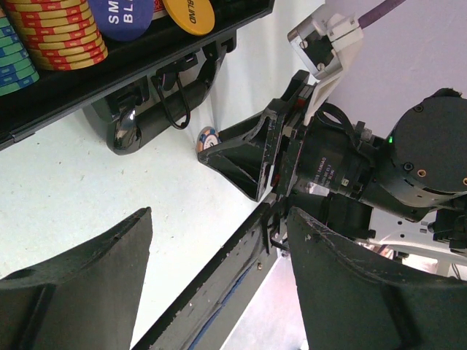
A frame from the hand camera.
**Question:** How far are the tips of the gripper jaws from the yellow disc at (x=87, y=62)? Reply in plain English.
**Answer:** It's 10.6 cm.

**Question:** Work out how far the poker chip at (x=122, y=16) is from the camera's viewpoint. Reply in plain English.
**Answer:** The depth is 19.3 cm.

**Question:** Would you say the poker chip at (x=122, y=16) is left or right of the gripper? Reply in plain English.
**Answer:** The answer is left.

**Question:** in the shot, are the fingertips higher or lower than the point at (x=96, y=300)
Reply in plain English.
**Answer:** In the shot, the fingertips appear higher than the point at (x=96, y=300).

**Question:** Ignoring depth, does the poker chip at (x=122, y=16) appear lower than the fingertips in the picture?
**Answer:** No.

